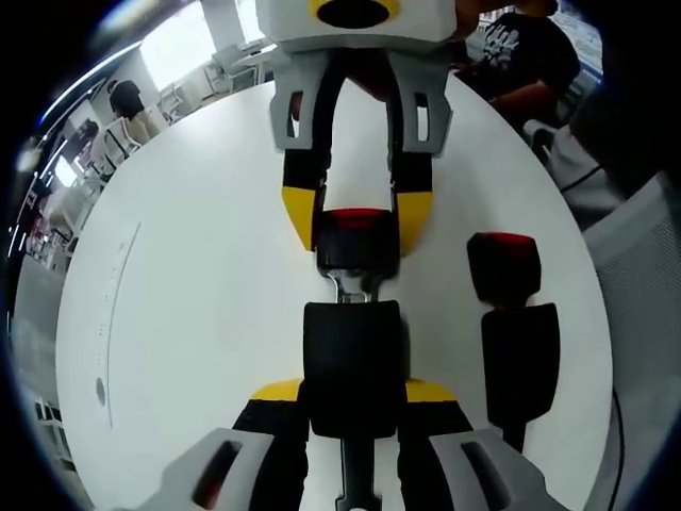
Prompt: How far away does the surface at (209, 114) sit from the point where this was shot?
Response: Around 34.2 centimetres

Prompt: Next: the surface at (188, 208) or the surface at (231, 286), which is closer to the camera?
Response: The surface at (231, 286)

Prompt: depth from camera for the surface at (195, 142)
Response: Around 28.3 centimetres

